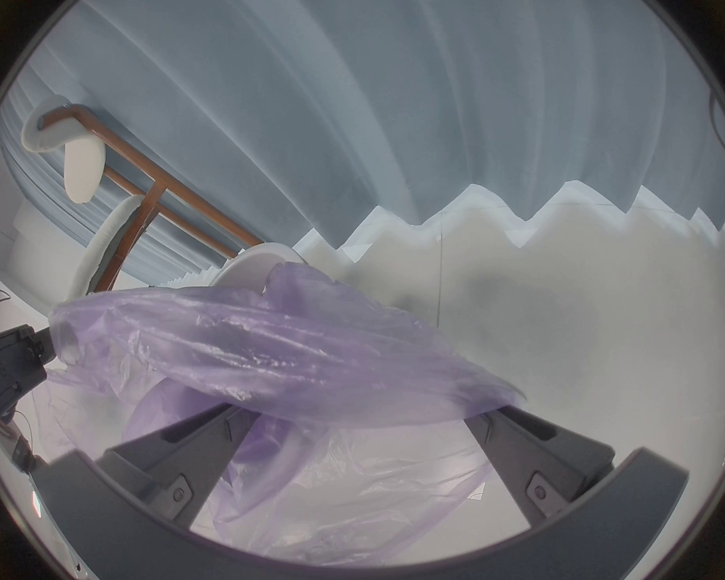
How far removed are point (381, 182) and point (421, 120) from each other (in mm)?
126

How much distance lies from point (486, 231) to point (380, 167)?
0.23 metres

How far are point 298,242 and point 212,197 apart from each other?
0.26 m

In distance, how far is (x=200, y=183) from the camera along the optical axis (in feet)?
1.13

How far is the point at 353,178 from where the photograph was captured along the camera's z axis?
38.3cm

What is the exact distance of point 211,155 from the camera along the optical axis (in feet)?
1.06

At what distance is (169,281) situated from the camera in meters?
1.31

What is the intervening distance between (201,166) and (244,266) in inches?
13.77

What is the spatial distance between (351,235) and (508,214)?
13.15 inches

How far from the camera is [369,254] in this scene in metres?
0.45

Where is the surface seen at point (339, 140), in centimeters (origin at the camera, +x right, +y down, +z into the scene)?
(-4.2, -26.9, 31.9)

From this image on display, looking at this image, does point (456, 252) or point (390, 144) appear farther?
point (456, 252)

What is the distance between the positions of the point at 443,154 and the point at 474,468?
1.522 feet

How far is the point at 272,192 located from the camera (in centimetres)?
44.4

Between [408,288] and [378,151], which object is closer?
[378,151]

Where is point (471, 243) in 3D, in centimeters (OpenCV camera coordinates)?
(20.2, -8.8, 35.0)

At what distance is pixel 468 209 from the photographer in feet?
1.25

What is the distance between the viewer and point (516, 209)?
0.28 m

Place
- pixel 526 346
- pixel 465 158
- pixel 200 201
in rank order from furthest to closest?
pixel 200 201 → pixel 465 158 → pixel 526 346

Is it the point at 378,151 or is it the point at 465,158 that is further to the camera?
the point at 465,158

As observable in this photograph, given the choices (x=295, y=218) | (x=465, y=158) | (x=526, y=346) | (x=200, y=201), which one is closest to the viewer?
(x=526, y=346)

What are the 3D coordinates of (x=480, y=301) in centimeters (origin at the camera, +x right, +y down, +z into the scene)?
(18.8, 1.8, 29.8)

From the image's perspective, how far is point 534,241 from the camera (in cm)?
28.8
